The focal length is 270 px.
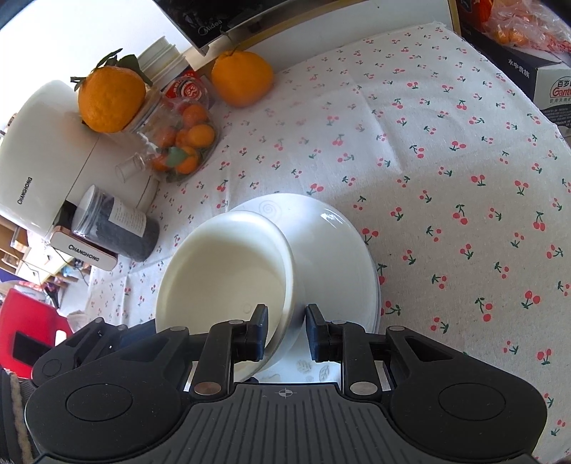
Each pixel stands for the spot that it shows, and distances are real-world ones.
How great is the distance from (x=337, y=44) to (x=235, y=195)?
340 mm

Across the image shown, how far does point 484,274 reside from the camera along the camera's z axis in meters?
0.16

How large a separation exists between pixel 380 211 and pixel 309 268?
0.322 ft

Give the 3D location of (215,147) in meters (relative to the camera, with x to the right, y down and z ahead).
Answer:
(-0.108, -0.150, 0.375)

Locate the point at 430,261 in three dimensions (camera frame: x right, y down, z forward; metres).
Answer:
(0.112, 0.011, 0.184)

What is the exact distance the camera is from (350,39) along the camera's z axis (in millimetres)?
359

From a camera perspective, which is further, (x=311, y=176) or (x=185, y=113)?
(x=185, y=113)

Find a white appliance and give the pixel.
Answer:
(36,160)

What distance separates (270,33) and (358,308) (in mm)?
455

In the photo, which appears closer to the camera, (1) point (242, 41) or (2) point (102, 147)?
(2) point (102, 147)

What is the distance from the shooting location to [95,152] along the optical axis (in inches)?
11.91

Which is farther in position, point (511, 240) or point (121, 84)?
point (121, 84)

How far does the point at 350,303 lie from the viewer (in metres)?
0.14

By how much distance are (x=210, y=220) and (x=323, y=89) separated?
0.900 ft

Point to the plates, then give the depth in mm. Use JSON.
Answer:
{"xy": [342, 249], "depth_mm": 155}

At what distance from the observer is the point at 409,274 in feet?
0.62

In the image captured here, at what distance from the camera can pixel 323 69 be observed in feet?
1.14

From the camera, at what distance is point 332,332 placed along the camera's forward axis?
9.8 centimetres

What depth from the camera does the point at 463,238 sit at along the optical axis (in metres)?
0.18
